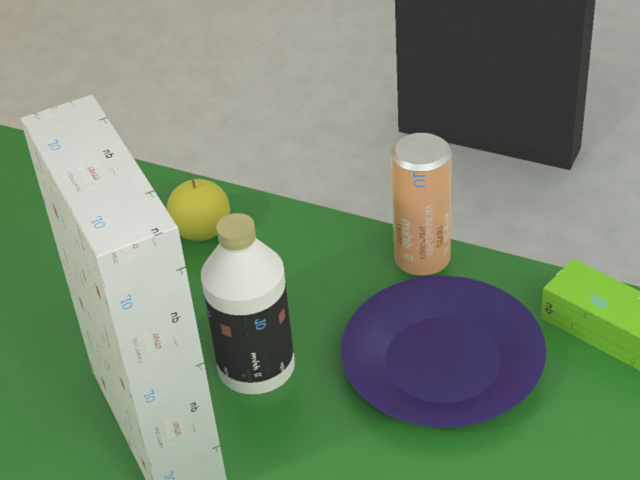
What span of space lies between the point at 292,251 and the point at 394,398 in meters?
0.218

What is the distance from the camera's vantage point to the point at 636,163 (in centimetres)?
270.7

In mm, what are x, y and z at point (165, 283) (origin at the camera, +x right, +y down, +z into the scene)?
(-104, 29, 821)

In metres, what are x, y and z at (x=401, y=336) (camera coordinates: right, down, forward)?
(0.072, 0.086, 1.087)

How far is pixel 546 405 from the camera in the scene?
1024 millimetres

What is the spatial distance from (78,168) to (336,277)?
366 mm

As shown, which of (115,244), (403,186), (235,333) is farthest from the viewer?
(403,186)

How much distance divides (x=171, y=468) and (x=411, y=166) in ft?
1.081

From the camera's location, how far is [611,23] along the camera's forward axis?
312.1cm

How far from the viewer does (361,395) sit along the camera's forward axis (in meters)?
1.020

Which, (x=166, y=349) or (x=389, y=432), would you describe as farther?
(x=389, y=432)

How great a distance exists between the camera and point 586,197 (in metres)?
2.634

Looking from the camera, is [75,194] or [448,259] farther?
[448,259]

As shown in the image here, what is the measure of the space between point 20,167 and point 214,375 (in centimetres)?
38.3

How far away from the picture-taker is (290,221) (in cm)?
121.7

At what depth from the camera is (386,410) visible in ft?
3.303

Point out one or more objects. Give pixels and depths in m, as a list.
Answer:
- bottle [247,309]: 0.985 m
- plate [443,351]: 1.071 m

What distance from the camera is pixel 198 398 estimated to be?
905 millimetres
